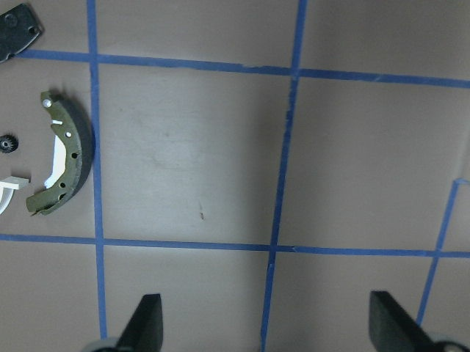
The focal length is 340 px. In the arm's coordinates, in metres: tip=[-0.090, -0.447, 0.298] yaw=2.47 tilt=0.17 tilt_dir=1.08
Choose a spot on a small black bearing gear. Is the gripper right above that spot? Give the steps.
Small black bearing gear: pixel (9, 142)
Going straight down, the gripper lands at: (239, 159)
Gap right in the image ≈ -0.290 m
Gap up in the image ≈ 0.029 m
Image right, in the arm's axes = (cos(yaw), sin(yaw)) = (cos(2.47), sin(2.47)) = (-0.783, 0.622)
Image up, in the arm's axes = (-sin(yaw), cos(yaw)) = (-0.622, -0.783)
Move = gap right × image right + gap up × image up = -0.290 × (-0.783, 0.622) + 0.029 × (-0.622, -0.783) = (0.209, -0.203) m
Target = tip + move = (-0.090, -0.447) + (0.209, -0.203) = (0.119, -0.650) m
Distance to move = √(0.209² + (-0.203)²) = 0.291 m
Lined up (within 0.02 m)? 0.291 ≥ 0.02, so no
